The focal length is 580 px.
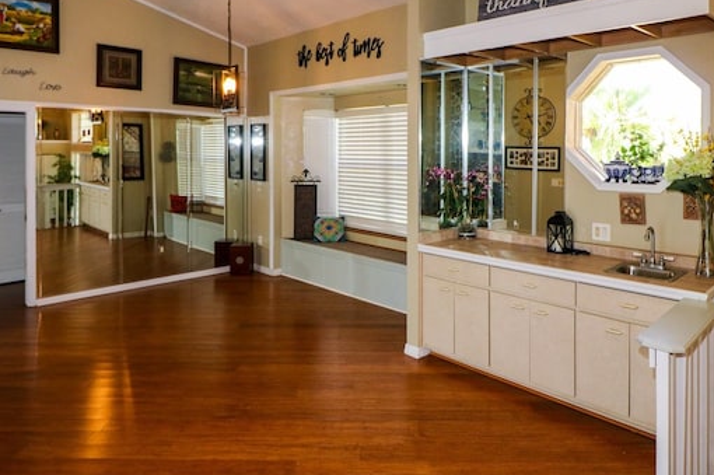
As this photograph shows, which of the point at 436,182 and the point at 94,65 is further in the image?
the point at 94,65

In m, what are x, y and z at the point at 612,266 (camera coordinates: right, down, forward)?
(1.58, 0.18, 3.49)

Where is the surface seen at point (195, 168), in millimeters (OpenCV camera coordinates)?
(-2032, -871, 7410)

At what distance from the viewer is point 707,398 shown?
2471 millimetres

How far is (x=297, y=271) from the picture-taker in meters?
7.18

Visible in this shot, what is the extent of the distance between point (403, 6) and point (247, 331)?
331 cm

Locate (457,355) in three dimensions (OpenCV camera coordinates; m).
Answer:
(0.73, 0.86, 4.23)

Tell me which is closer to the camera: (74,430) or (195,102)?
(74,430)

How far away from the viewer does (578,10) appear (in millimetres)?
3225

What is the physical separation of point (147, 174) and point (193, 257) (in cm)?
120

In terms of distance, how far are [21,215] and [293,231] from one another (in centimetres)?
328

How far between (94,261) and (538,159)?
5.23 meters

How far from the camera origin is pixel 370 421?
11.5 feet

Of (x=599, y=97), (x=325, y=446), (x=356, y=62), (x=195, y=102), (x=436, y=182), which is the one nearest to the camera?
(x=325, y=446)

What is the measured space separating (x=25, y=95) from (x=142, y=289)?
2.40m

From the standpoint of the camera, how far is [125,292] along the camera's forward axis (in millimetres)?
6834

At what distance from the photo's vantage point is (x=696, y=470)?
2286 mm

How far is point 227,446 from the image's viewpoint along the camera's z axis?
3239 millimetres

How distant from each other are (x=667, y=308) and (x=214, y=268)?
5.89 meters

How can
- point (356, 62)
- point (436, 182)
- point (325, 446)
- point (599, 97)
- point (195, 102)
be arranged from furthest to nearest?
point (195, 102) > point (356, 62) > point (436, 182) > point (599, 97) > point (325, 446)

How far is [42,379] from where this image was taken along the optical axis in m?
4.24

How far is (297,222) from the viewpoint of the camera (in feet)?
23.5
